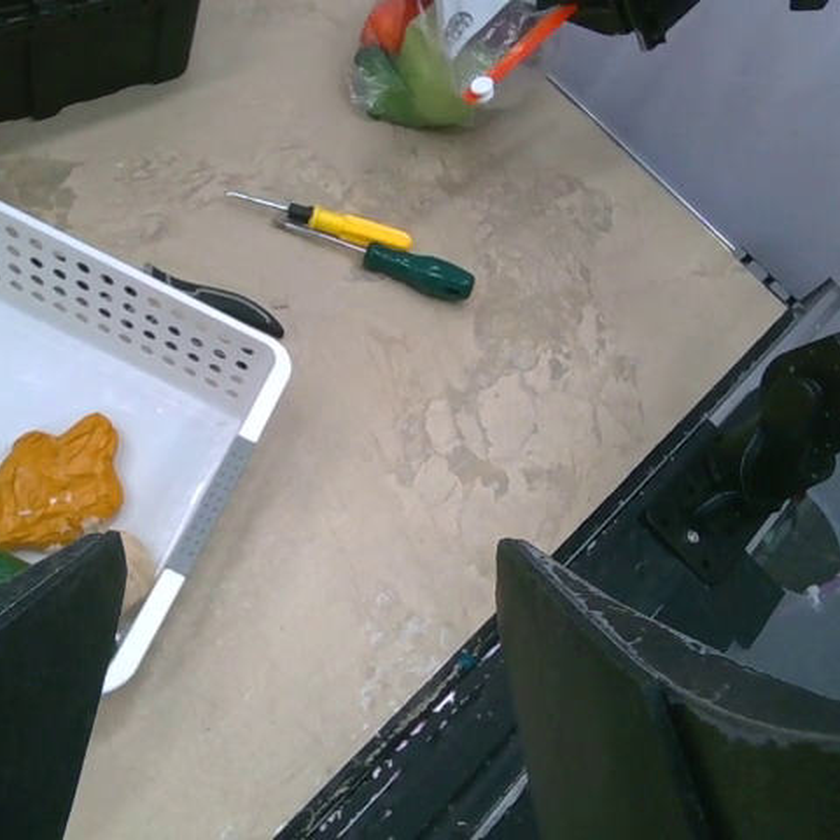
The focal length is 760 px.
### Depth estimate for the white basket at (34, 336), please.
I'd say 18.6 inches.

### To center the gripper on the white basket, go left or right?
Easy: left.

